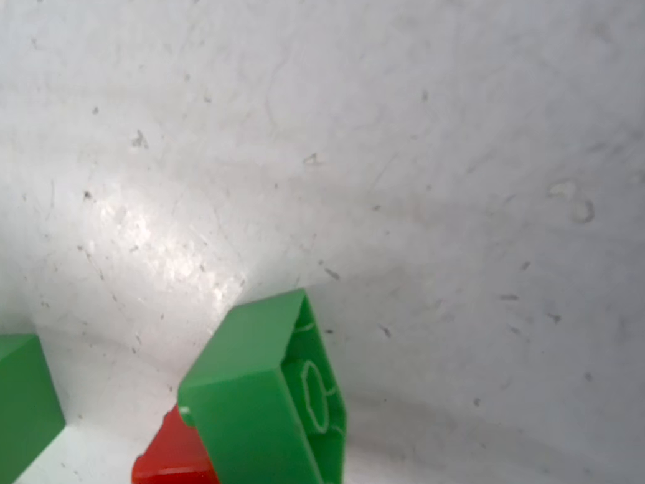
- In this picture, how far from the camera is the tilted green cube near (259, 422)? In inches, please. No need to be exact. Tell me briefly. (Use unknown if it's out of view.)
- 3 inches or so.
